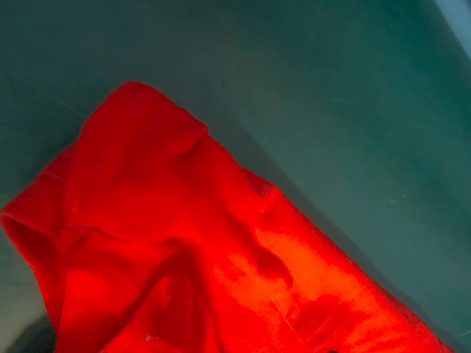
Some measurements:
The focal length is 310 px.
Query: you're the gripper. is the red cloth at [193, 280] less than 2 cm from your fingertips? Write 1 for yes and 0 for no.
Result: 0
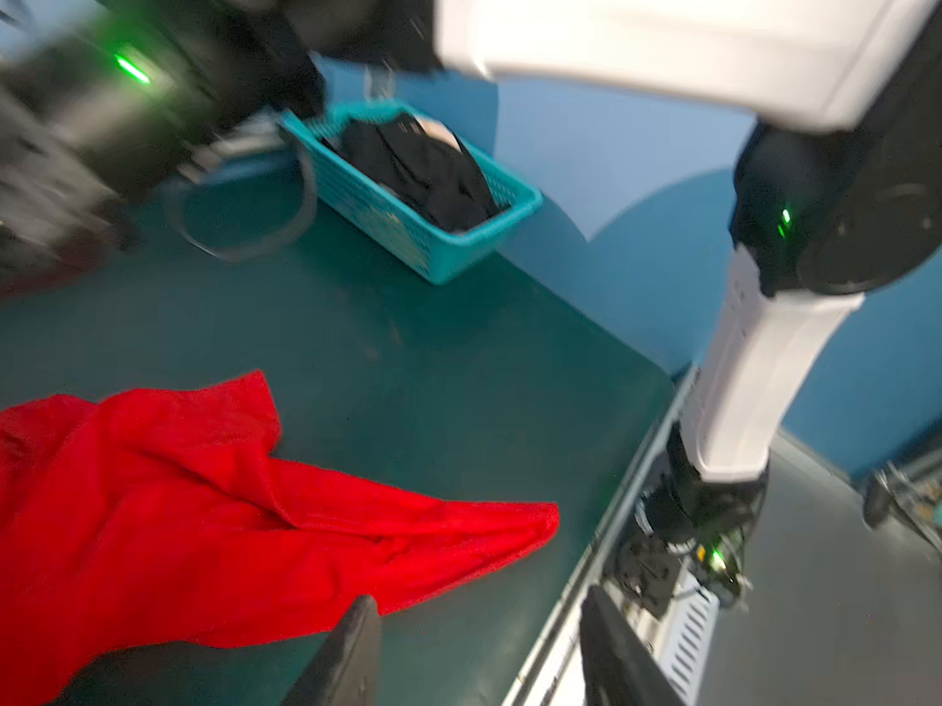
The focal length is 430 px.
Query: you're the gripper. is the red cloth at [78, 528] less than 54 cm from your fingertips? Write 1 for yes and 0 for no.
Result: 1
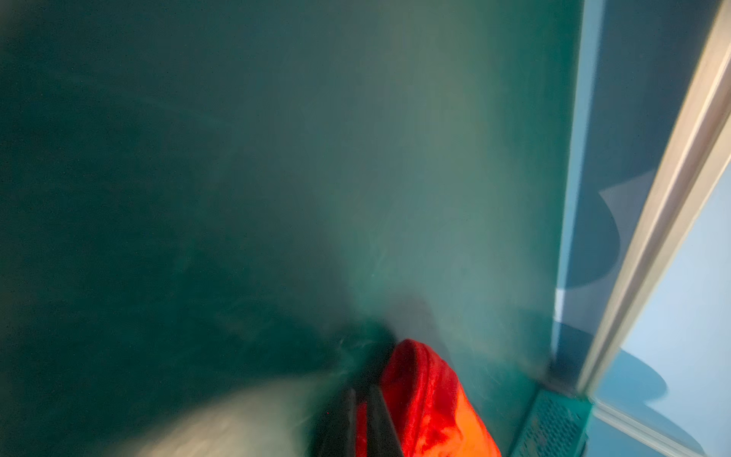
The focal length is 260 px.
Query: you're the gripper. is the red cloth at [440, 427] less than 2.4 cm from your fingertips? Write 1 for yes and 0 for no.
Result: 0
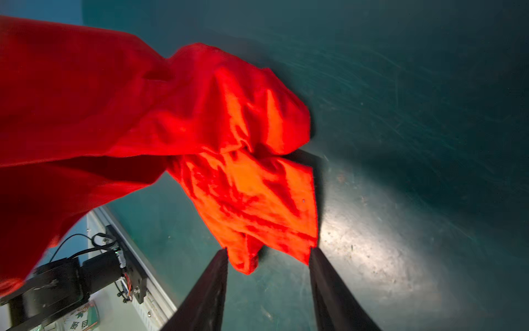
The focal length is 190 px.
Query: you're the gripper. is the red cloth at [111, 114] less than 8.3 cm from your fingertips? Write 1 for yes and 0 for no.
Result: 0
